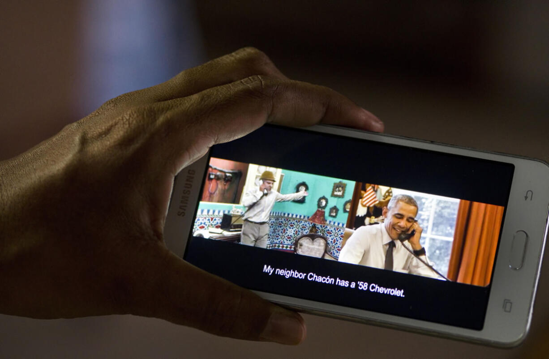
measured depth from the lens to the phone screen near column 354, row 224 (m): 0.211
